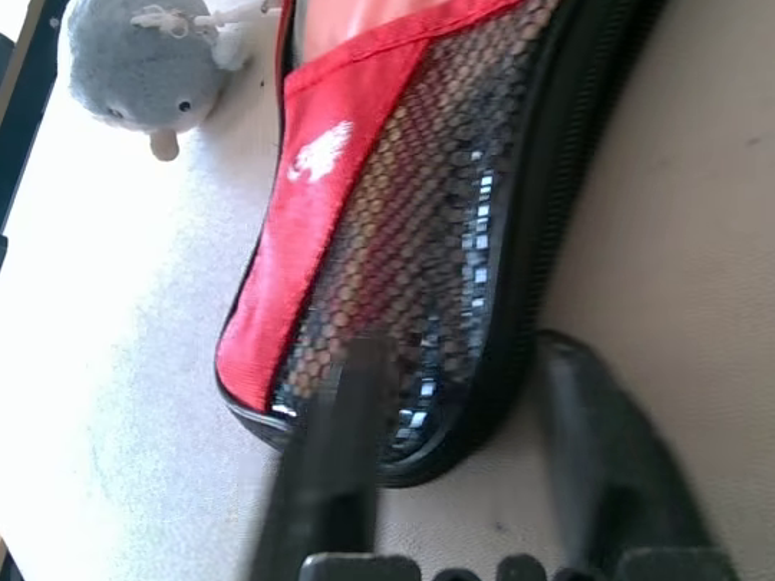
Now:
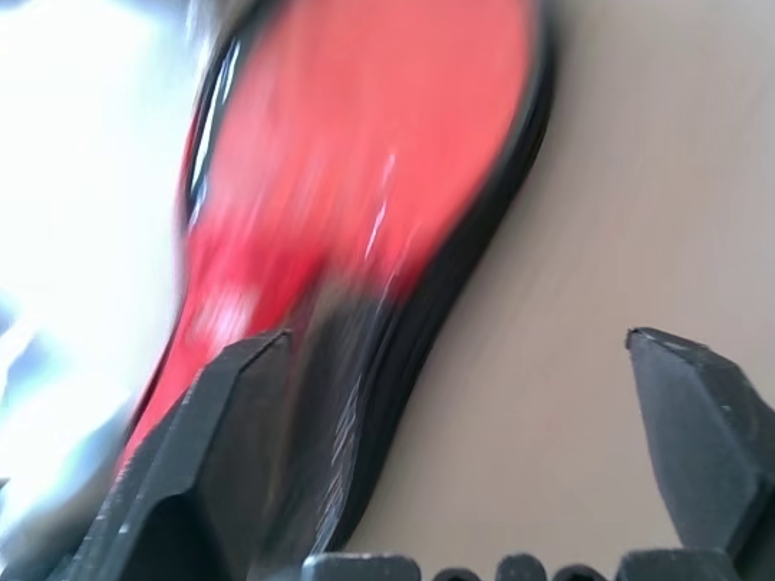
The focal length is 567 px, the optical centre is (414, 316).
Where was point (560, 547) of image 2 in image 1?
out of view
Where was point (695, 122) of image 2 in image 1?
out of view
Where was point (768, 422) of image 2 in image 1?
on the gripper
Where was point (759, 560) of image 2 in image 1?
on the gripper
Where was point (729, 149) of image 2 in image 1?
out of view
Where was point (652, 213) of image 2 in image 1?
out of view
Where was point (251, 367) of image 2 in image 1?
on the gripper
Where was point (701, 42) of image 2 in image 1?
out of view
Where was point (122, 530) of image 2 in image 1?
on the gripper
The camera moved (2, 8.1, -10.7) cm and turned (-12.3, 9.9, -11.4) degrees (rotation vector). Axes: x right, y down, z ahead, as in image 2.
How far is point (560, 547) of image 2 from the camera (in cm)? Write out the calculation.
Same point in image 1: out of view, so can't triangulate
Depth ≈ 18.6 cm
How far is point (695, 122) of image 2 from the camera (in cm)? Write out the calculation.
Same point in image 1: out of view, so can't triangulate
Depth ≈ 19.3 cm
